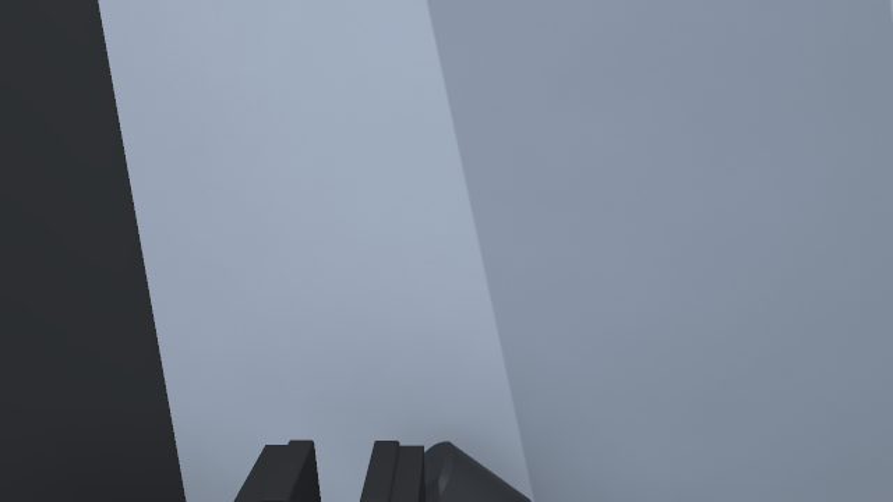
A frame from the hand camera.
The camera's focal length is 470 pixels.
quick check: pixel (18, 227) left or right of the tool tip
Left.
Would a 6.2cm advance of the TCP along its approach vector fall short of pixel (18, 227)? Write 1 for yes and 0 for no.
0
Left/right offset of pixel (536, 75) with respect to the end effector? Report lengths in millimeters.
Right 45mm.
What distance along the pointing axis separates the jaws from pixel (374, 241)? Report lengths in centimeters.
Approx. 2.5cm.
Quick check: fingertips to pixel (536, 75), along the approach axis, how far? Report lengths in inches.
Approx. 1.0in.
